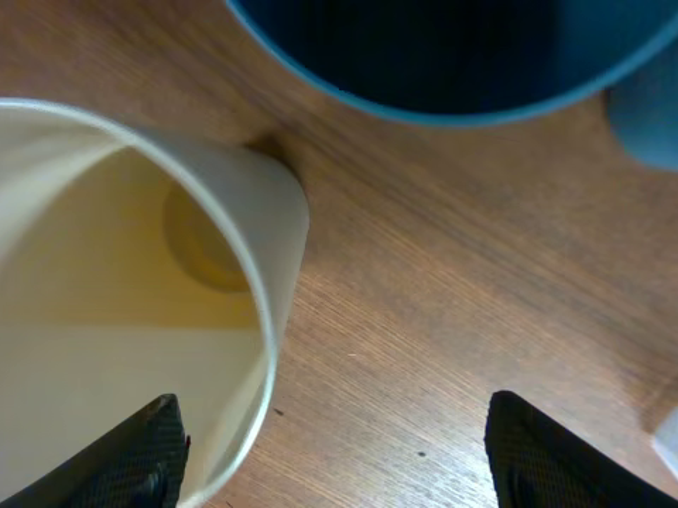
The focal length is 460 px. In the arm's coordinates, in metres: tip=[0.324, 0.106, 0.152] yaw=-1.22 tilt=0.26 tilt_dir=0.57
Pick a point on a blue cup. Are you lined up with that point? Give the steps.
Blue cup: pixel (441, 62)
Going straight down, the gripper lands at: (356, 256)
Error right in the image ~ 0.041 m
Error up in the image ~ 0.100 m
Image right, in the arm's axes = (cos(yaw), sin(yaw)) = (cos(-1.22), sin(-1.22)) = (0.344, -0.939)
Image up, in the arm's axes = (-sin(yaw), cos(yaw)) = (0.939, 0.344)
Move = error right * image right + error up * image up = 0.041 * (0.344, -0.939) + 0.100 * (0.939, 0.344) = (0.108, -0.004) m
New position = tip + move = (0.324, 0.106) + (0.108, -0.004) = (0.432, 0.102) m
Length of the move = sqrt(0.108**2 + (-0.004)**2) = 0.108 m
Lined up (within 0.02 m)? 0.108 >= 0.02, so no
